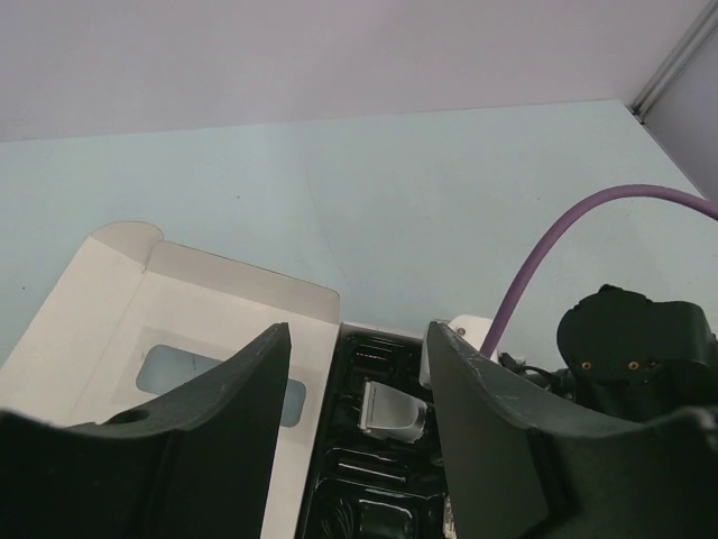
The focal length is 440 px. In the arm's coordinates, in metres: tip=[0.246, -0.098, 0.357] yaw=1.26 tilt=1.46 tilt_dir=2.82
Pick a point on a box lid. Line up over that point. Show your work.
Box lid: at (168, 314)
Where the gripper would land: (325, 472)
Error right in the picture ≈ -0.160 m
Error up in the picture ≈ 0.131 m
Picture right, in the arm's axes = (cos(yaw), sin(yaw)) = (cos(1.26), sin(1.26)) = (0.306, 0.952)
Picture up, in the arm's axes = (-sin(yaw), cos(yaw)) = (-0.952, 0.306)
Move = error right × picture right + error up × picture up = -0.160 × (0.306, 0.952) + 0.131 × (-0.952, 0.306) = (-0.174, -0.112) m
Target = tip + move = (0.246, -0.098) + (-0.174, -0.112) = (0.072, -0.210) m
Distance to move = √((-0.174)² + (-0.112)²) = 0.207 m
Lined up before moving (within 0.02 m)? 0.207 ≥ 0.02, so no
